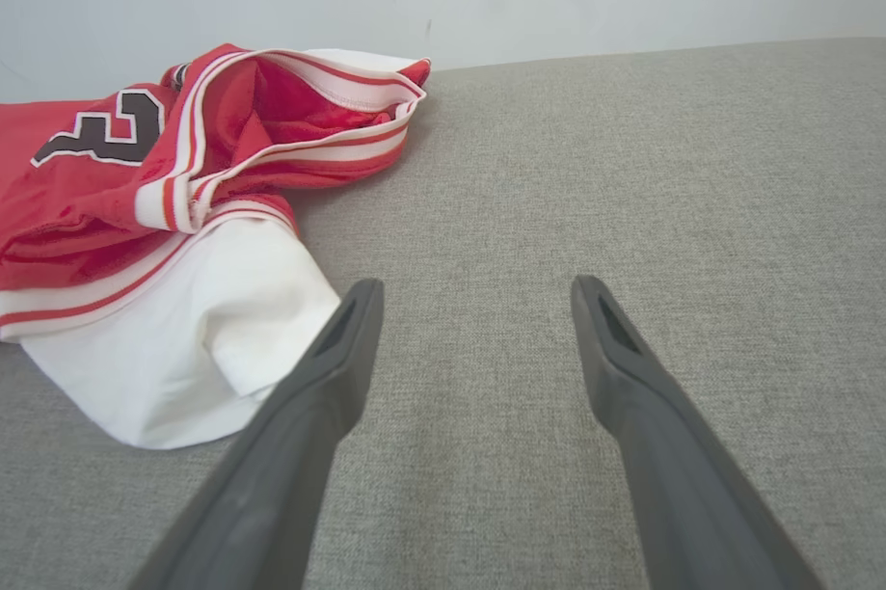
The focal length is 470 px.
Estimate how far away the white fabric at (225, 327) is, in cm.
16.6
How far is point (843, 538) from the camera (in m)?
0.119
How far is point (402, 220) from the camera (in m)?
0.224
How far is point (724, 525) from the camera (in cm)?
6.0
